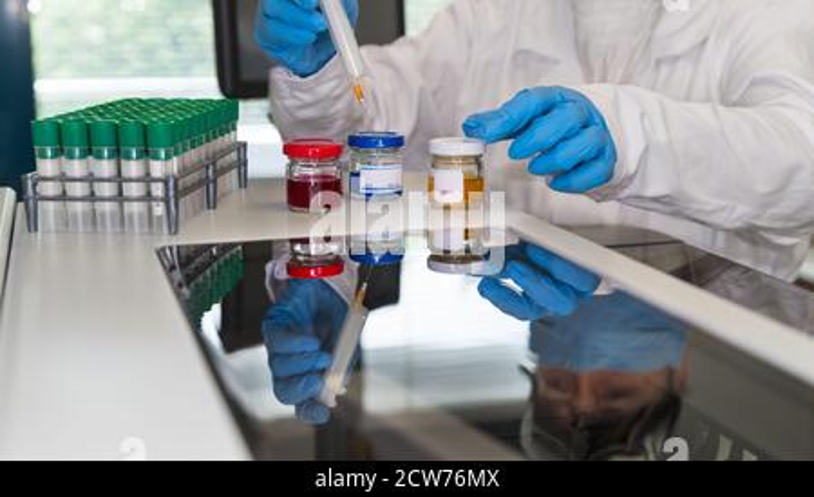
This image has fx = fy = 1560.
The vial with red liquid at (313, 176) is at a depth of 1.37m.
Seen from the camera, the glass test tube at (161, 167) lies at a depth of 1.23m.
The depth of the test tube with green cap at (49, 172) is 1.24m.
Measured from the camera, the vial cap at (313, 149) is 1.34m away.
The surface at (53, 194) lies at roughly 1.25m from the camera.
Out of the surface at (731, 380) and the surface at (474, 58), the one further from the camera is the surface at (474, 58).
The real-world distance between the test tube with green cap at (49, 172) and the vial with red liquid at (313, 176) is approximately 0.24m.
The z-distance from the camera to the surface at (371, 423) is 0.89m.
